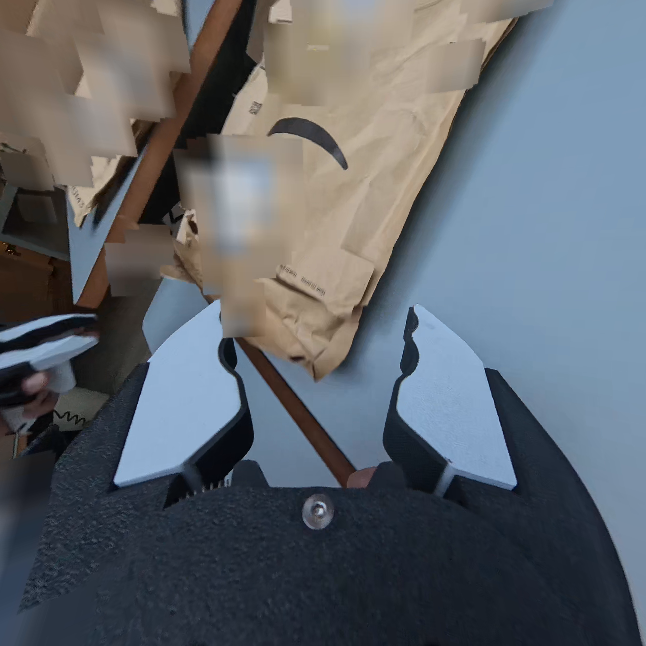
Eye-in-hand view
Operator: Which one's further back, point (185, 440) or point (557, 157)?
A: point (557, 157)
B: point (185, 440)
Robot: A
Operator: Which one's further back, point (482, 337) or point (258, 419)?
A: point (482, 337)
B: point (258, 419)
Robot: B
Operator: how far away is point (515, 201) from point (557, 157)
A: 5.2 cm
B: 3.4 cm
Robot: B
Operator: Please tell me the depth of point (515, 201) as seen from the camera.
A: 18.4 cm
B: 26.3 cm
Robot: A
Operator: Judging from the image, how far is point (482, 337) from point (533, 117)?
A: 16.0 cm
B: 7.4 cm
Robot: A
Operator: How far off is point (318, 355) from point (185, 440)?
A: 35.2 cm
B: 3.8 cm
C: 16.8 cm
D: 8.0 cm
Robot: C
